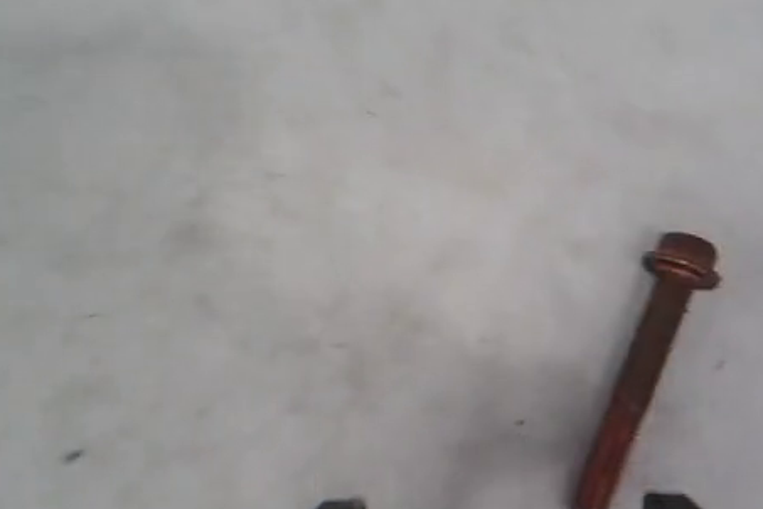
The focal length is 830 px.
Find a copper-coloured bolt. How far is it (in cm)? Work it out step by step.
Location: (640, 378)
Endpoints: (576, 483), (697, 236)
Span in pixels = √((697 − 576)² + (483 − 236)²) = 275 px
True span ≈ 6.2 cm
Distance from the camera = focal length × true span ÷ span in pixels = 830 × 6.2 ÷ 275 = 18.7 cm
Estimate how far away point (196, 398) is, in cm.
17.4
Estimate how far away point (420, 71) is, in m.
0.192
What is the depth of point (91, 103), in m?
0.179
